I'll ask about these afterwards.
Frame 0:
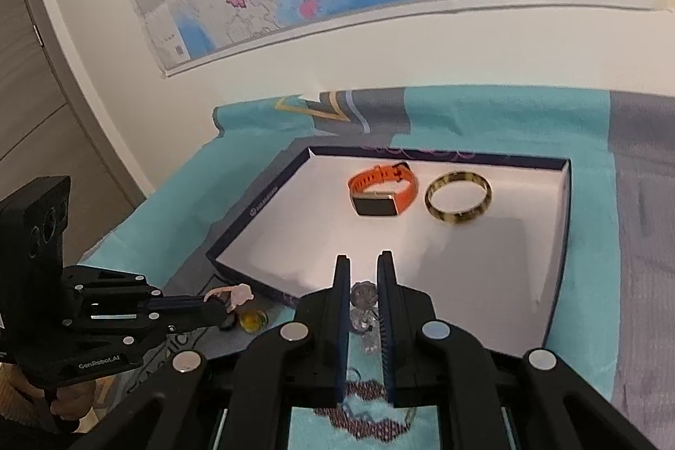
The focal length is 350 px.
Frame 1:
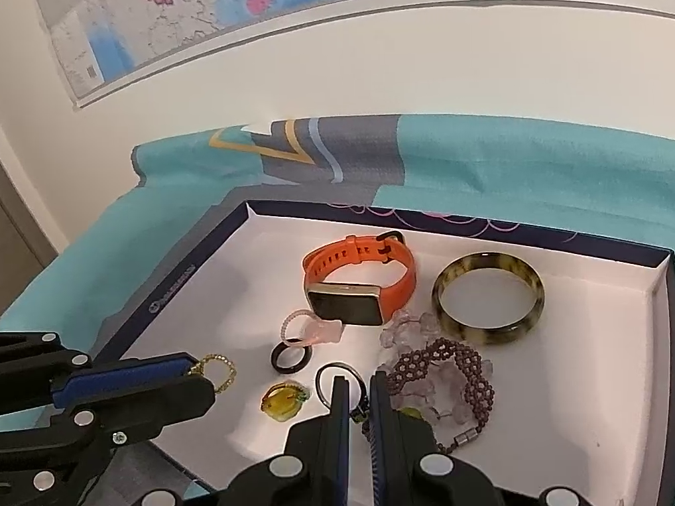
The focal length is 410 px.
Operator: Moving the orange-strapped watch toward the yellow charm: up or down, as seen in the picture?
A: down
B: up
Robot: A: down
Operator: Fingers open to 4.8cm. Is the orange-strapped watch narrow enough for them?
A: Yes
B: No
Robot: B: No
